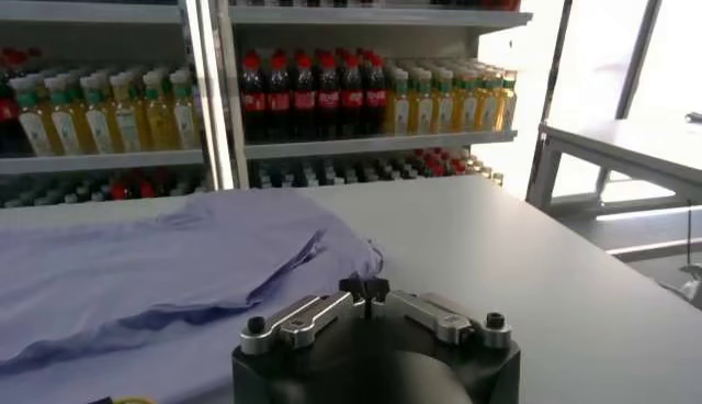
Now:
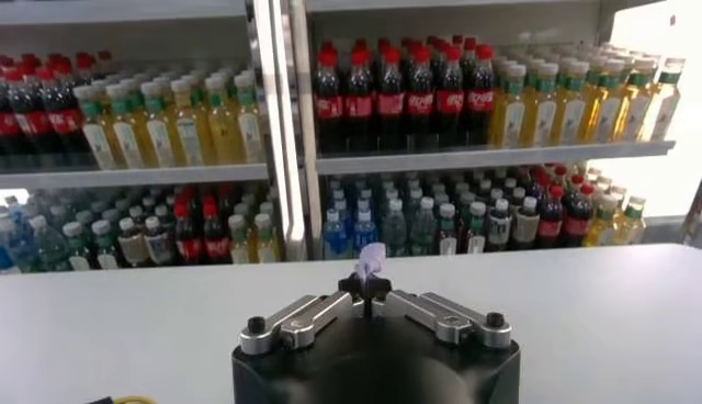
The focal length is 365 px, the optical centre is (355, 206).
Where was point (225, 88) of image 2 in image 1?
[161, 84]
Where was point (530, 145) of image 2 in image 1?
[415, 133]
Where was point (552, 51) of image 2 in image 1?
[433, 63]
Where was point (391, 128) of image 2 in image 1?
[306, 120]
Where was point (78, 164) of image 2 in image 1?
[12, 151]
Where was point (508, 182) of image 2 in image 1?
[405, 166]
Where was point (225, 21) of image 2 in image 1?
[159, 27]
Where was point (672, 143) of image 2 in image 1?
[516, 132]
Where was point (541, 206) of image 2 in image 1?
hidden
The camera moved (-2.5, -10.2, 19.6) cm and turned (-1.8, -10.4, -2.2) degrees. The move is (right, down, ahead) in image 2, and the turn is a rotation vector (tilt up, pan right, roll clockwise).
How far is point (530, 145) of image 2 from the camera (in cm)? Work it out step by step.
Same point in image 1: (415, 133)
Lens distortion: small
Corrected for the turn = (415, 133) rotated by (1.8, 10.4, 2.2) degrees = (490, 121)
Shift in x = 490 − 530 = -40 px
Pixels from centre = 490 − 355 = 135 px
Depth = (focal length × move right − pixels from centre × move ahead) ÷ shift = (365 × (-2.5) − 135 × 19.6) ÷ (-40) = (-912.5 − 2646) ÷ (-40) = -3558.5 ÷ (-40) = 89.0 cm
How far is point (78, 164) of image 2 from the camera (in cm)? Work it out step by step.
Same point in image 1: (12, 151)
Lens distortion: small
Corrected for the turn = (12, 151) rotated by (1.8, 10.4, 2.2) degrees = (120, 137)
Shift in x = 120 − 78 = 42 px
Pixels from centre = 120 − 355 = -235 px
Depth = (focal length × move right − pixels from centre × move ahead) ÷ shift = (365 × (-2.5) − (-235) × 19.6) ÷ 42 = (-912.5 − (-4606)) ÷ 42 = 3693.5 ÷ 42 = 87.9 cm
